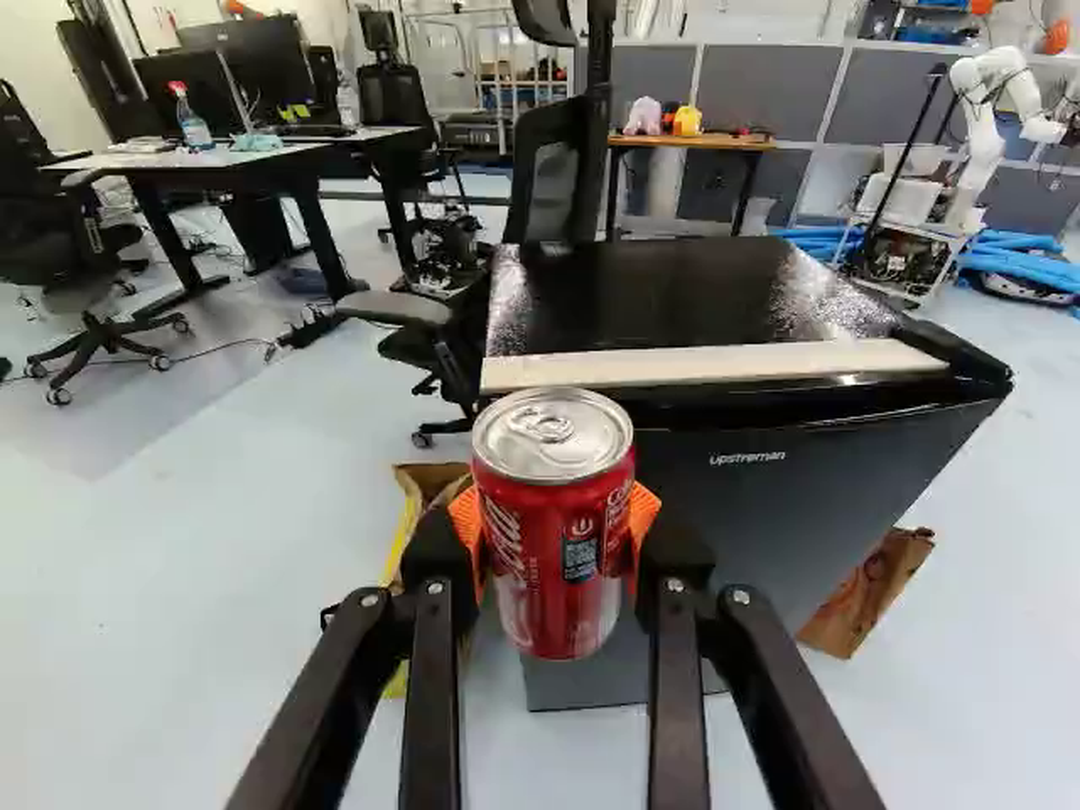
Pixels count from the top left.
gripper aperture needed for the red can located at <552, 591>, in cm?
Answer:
I'd say 4.9 cm.
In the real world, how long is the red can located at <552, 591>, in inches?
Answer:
My estimate is 4.6 in.
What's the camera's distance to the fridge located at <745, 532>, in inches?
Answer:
Roughly 18.1 in from the viewpoint.
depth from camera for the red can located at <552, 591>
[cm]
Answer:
I'd say 15.0 cm.
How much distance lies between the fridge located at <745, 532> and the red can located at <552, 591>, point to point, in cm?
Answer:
Close to 38.3 cm.
